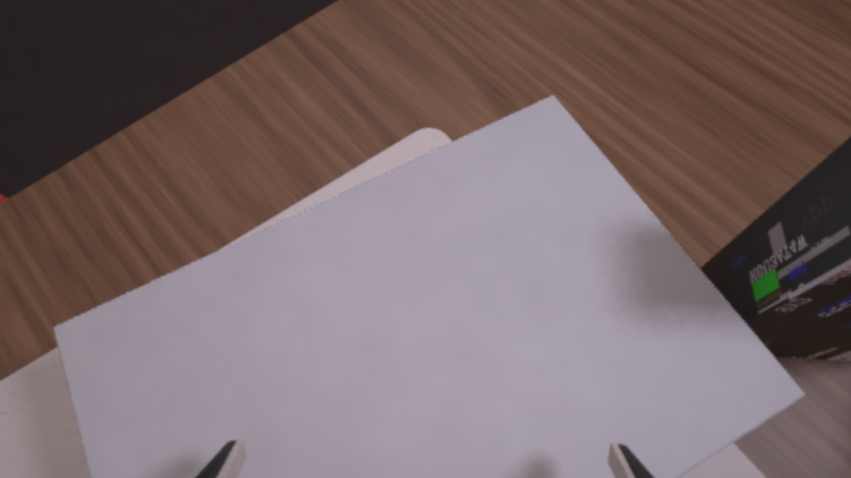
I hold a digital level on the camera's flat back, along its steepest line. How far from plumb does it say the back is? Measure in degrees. 63 degrees
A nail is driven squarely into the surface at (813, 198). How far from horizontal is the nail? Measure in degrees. 0 degrees
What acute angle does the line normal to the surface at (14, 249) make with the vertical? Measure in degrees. 0 degrees
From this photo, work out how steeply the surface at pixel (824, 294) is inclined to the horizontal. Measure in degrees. 90 degrees
